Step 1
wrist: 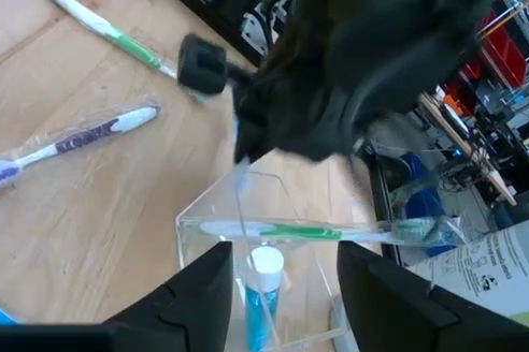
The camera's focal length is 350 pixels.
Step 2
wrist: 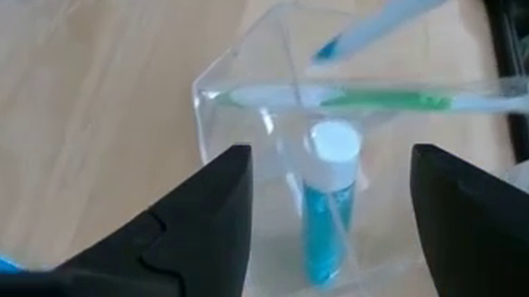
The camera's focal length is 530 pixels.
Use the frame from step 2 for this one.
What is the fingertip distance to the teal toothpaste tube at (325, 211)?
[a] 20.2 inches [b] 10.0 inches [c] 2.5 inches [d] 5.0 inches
d
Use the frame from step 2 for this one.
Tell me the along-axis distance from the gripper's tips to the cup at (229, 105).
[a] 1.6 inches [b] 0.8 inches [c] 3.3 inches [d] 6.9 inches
d
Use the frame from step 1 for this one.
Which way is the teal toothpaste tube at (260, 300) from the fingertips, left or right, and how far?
0.2 inches left
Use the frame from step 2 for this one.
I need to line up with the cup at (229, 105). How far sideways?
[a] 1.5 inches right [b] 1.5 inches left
b
